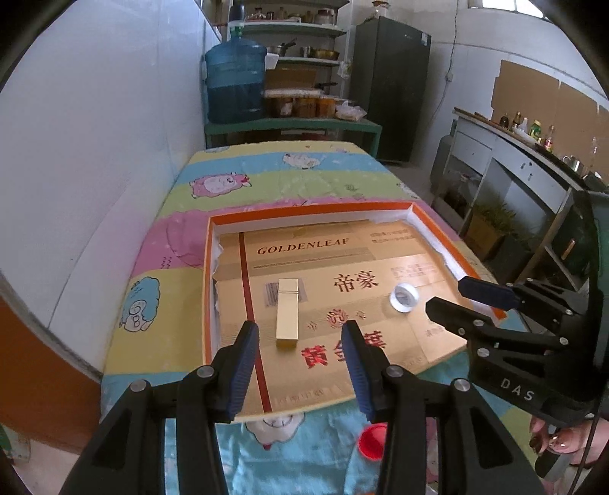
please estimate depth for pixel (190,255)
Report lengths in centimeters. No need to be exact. 27 cm
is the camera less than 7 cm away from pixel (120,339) nope
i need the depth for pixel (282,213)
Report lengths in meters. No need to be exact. 0.29 m
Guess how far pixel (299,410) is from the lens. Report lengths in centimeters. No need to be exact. 15 cm
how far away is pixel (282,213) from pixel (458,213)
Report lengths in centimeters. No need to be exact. 144 cm
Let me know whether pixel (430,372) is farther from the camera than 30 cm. nope
